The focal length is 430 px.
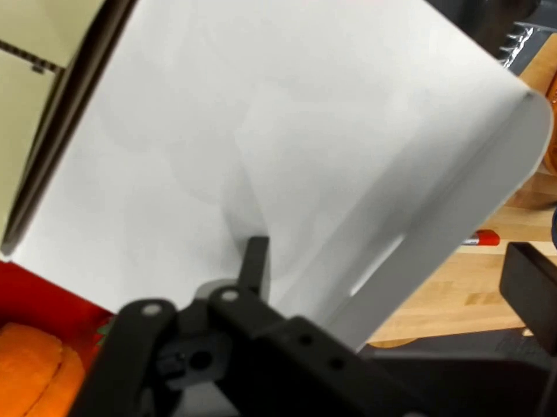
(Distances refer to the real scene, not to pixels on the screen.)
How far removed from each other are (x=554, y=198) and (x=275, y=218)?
0.53m

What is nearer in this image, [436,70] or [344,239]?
[436,70]

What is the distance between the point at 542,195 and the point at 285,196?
1.645 feet

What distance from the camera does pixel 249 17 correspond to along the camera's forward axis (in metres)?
0.13

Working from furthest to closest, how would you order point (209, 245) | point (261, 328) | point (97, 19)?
point (209, 245), point (97, 19), point (261, 328)

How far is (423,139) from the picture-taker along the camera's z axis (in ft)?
0.49

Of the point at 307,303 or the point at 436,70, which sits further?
the point at 307,303

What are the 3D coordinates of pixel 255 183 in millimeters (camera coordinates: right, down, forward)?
(-8, -9, 154)

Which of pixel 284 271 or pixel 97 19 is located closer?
pixel 97 19

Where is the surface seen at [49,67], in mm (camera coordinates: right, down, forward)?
(-67, -41, 130)

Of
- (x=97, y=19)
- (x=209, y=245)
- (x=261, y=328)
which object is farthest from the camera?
(x=209, y=245)

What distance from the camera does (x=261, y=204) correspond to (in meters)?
0.16

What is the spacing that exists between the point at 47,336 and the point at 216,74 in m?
0.32

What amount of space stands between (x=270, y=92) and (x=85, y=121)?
61 mm

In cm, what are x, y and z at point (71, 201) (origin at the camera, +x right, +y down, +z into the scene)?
(-7.2, -0.3, 15.5)

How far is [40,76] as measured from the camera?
0.420ft

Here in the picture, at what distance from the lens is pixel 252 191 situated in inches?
6.12

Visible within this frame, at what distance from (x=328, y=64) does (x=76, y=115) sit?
0.08 m

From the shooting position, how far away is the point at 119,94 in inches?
5.50

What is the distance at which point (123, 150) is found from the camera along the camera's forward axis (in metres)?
0.15

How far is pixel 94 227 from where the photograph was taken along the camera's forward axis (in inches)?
6.31

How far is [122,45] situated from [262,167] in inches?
2.25

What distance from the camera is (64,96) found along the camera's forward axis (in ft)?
0.47
